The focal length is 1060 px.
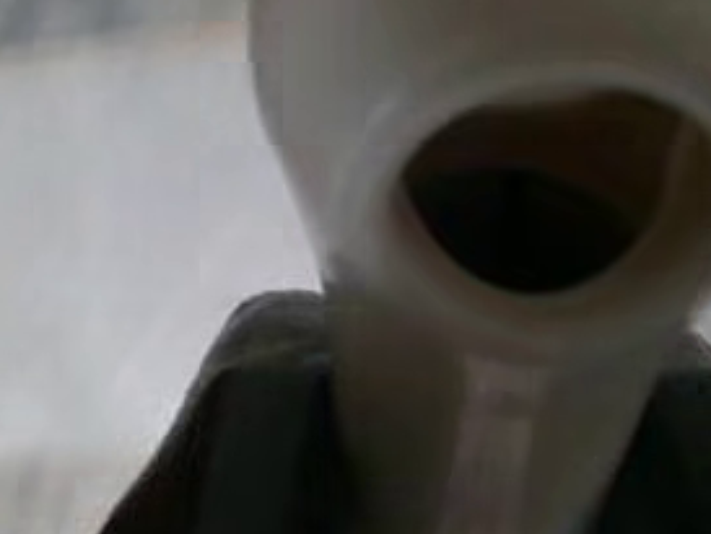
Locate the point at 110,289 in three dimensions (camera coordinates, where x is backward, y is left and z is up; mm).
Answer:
(-650, 149, -13)

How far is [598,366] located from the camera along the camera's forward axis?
0.07 metres

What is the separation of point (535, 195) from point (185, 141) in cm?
59.0

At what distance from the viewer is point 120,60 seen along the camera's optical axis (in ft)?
2.11

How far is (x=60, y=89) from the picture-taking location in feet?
2.12

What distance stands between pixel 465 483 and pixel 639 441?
0.044 ft

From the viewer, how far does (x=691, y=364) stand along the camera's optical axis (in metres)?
0.08

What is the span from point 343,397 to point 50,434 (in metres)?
0.62

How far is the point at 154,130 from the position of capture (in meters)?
0.65

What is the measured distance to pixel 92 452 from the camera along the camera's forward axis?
654 millimetres

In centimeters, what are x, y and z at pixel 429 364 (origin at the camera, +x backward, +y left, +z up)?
(-6.4, -0.4, -0.6)

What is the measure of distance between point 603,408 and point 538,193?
0.048 ft

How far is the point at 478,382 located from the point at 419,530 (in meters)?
0.02

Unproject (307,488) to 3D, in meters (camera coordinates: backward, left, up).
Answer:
(-0.066, 0.003, -0.014)

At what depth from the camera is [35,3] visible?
64.4cm

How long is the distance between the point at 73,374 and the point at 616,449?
2.014 ft

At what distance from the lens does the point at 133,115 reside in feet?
2.12

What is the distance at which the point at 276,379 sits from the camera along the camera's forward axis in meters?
0.07
